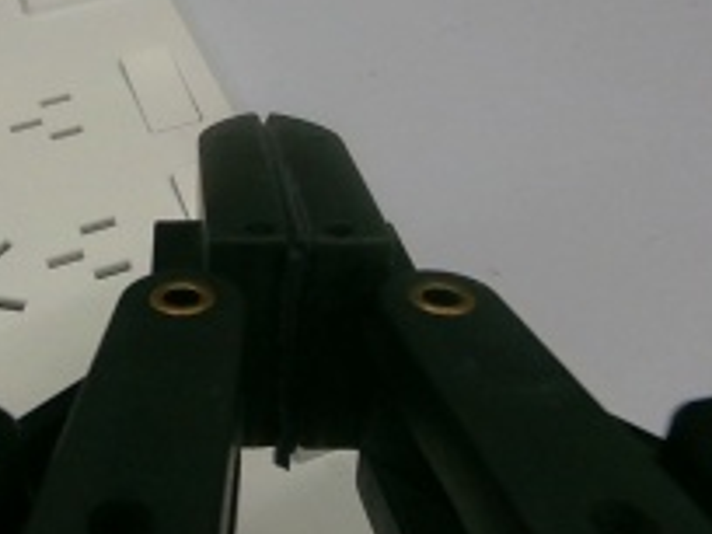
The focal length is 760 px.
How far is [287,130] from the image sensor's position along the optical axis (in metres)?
0.117

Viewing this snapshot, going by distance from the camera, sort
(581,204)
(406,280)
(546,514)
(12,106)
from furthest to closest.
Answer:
(581,204) → (12,106) → (406,280) → (546,514)

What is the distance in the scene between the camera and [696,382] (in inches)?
7.51

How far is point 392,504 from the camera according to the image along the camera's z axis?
0.083 meters

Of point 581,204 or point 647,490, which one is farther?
point 581,204

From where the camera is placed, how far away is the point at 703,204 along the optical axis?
0.223m

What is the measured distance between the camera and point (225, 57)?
0.240 m

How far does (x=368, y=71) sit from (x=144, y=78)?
0.078 meters

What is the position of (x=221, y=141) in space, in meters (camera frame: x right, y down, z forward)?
(-0.020, -0.018, 0.109)

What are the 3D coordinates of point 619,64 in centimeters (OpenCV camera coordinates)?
(8.2, -6.5, 25.6)

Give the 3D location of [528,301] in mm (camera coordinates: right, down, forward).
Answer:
(41, 8, 198)

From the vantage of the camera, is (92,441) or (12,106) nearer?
(92,441)

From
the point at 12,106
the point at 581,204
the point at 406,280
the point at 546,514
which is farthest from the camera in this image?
the point at 581,204

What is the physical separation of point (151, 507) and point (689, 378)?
164 mm

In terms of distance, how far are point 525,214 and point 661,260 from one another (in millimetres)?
34

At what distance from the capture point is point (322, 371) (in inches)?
3.57

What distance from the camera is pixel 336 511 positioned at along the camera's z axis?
139 mm

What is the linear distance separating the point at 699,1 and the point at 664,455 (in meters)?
0.253

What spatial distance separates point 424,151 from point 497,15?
7.3 cm

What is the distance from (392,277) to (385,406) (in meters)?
0.014

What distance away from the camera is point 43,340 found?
14.8 centimetres

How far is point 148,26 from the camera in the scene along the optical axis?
208 millimetres

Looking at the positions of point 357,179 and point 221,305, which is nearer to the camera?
point 221,305
